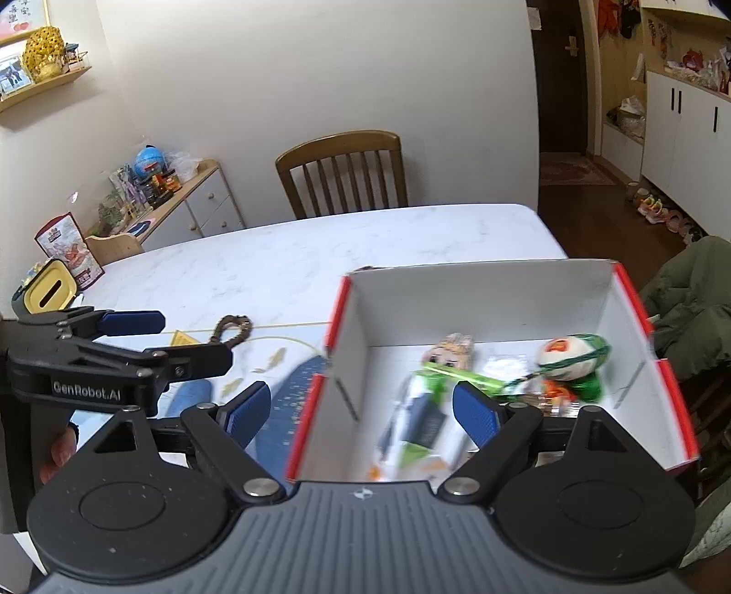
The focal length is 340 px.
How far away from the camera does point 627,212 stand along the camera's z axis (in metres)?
1.709

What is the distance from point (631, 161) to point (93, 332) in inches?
114.89

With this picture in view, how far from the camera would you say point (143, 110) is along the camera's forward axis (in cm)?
106.7

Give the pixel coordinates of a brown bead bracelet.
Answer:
(233, 331)

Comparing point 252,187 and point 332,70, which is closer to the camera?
point 332,70

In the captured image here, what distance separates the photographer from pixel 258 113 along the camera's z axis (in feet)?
3.643

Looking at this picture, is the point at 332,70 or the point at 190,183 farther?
the point at 190,183

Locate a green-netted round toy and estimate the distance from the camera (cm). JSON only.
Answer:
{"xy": [571, 361], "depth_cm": 25.6}

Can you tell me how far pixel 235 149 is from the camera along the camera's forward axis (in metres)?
1.212

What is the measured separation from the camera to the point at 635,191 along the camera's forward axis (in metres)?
1.710

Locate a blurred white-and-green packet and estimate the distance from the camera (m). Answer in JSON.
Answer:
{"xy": [421, 421], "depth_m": 0.253}

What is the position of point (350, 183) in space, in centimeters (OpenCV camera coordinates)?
(-4.7, -45.2, 122.4)

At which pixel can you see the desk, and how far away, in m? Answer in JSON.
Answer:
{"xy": [320, 247], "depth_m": 0.591}

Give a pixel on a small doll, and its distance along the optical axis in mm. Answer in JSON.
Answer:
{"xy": [452, 350], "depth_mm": 334}

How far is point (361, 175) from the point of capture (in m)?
1.195

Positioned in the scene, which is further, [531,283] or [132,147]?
[132,147]

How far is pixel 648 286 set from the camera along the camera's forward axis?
56.1 centimetres

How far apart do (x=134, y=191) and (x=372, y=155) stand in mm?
938

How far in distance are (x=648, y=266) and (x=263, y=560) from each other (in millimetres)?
2043

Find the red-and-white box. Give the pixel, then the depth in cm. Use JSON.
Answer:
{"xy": [480, 293], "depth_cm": 32.4}

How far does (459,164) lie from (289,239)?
0.860m

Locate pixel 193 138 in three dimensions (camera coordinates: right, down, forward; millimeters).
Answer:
(-705, -690, 1173)

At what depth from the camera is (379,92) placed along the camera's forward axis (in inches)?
41.02
